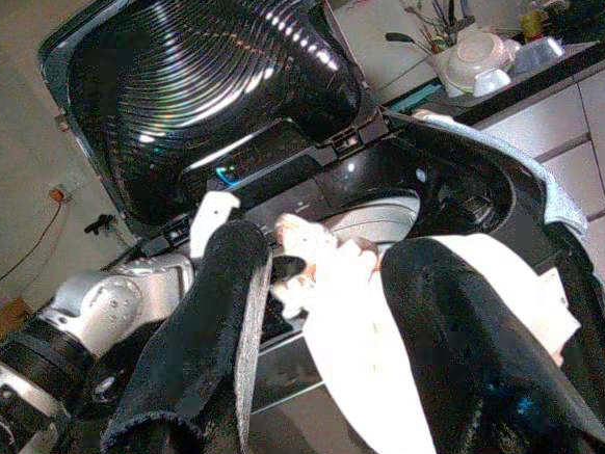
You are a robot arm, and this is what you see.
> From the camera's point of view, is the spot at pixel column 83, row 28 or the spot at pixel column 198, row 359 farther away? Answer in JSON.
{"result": "spot at pixel column 83, row 28"}
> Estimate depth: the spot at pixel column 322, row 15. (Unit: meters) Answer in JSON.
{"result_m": 0.658}
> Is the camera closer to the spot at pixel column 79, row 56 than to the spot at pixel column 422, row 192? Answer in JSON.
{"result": false}
